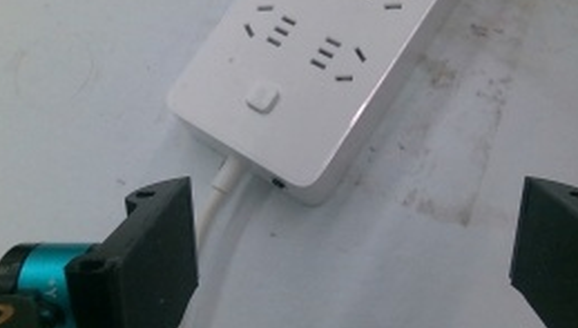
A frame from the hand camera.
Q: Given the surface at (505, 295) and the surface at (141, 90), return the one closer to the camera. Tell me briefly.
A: The closer one is the surface at (505, 295).
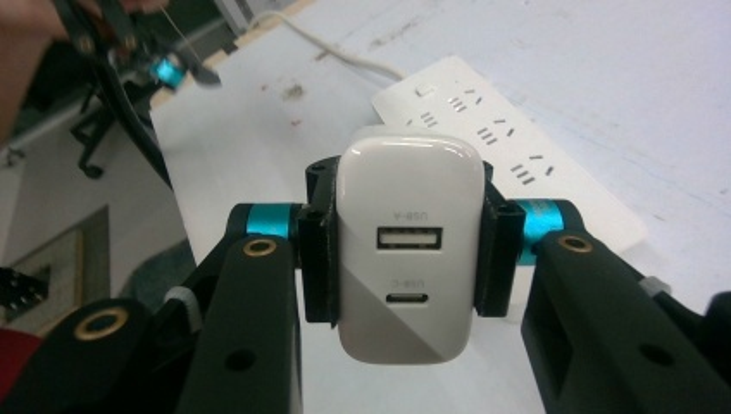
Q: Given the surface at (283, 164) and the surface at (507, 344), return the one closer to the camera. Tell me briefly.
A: The closer one is the surface at (507, 344).
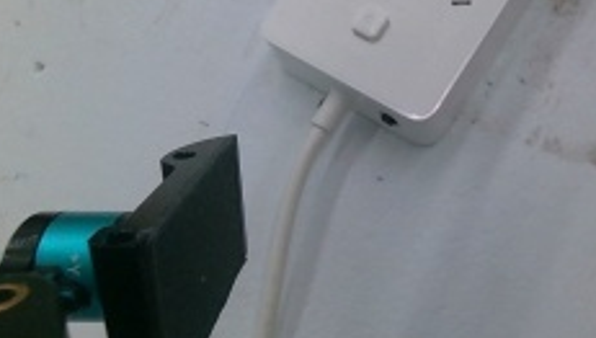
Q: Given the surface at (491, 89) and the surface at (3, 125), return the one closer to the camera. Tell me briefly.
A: The closer one is the surface at (491, 89).
